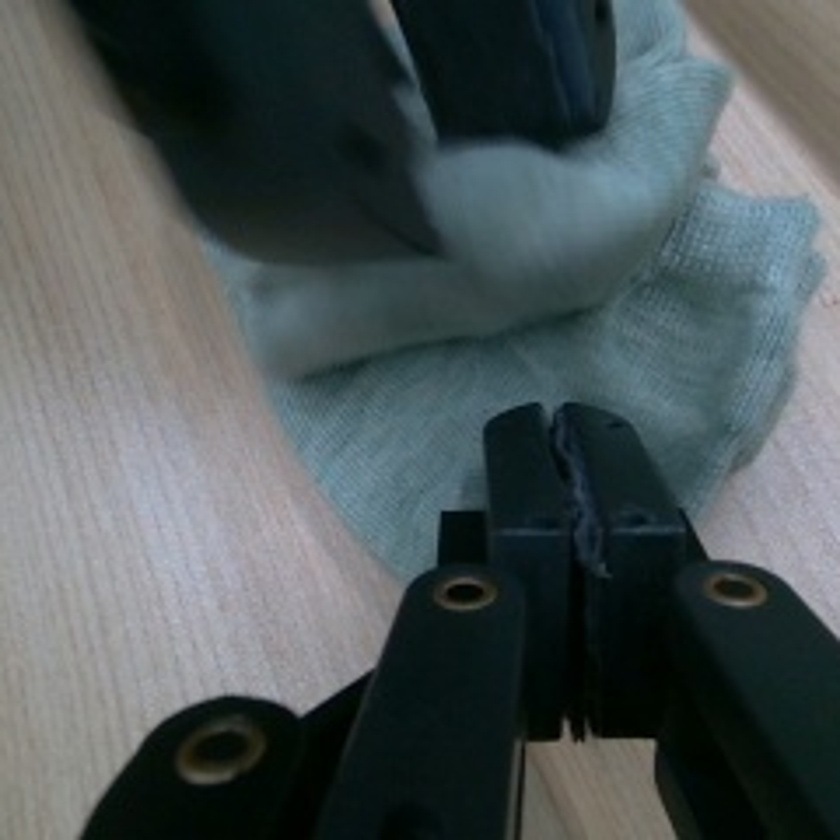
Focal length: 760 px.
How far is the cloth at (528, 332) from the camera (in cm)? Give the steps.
True size ≈ 6.4 cm
Edge pixels: (309, 464), (750, 200)
Size in pixels = √((750 - 309)² + (464 - 200)²) = 514 px
Distance = focal length × true size / size in pixels = 760 × 6.4 / 514 = 9.5 cm
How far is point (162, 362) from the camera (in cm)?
12.7
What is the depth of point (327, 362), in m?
0.101
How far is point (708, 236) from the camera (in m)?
0.088
